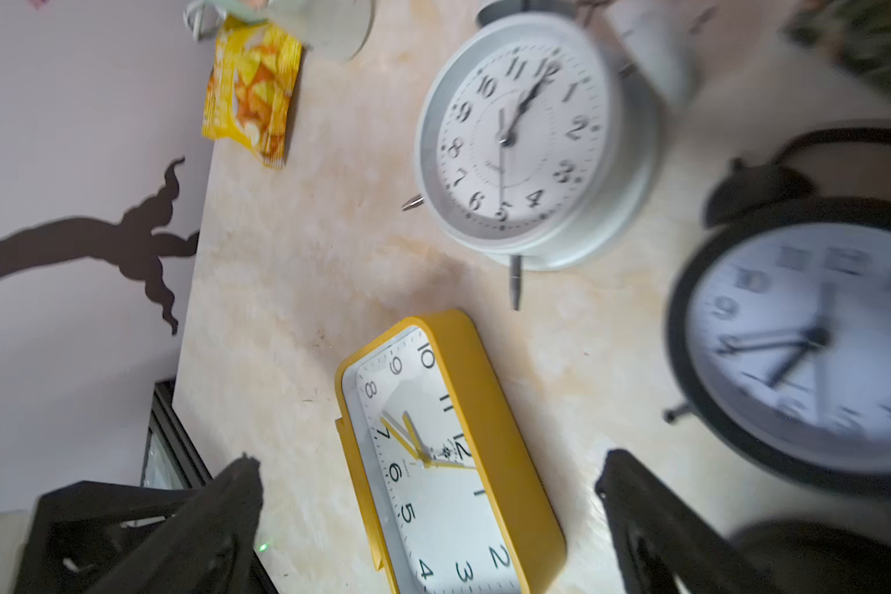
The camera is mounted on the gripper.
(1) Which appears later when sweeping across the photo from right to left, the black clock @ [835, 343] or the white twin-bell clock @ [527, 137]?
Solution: the white twin-bell clock
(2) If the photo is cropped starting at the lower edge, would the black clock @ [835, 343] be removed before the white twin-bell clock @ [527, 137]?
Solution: yes
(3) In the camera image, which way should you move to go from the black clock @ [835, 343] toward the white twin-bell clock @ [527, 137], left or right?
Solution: left
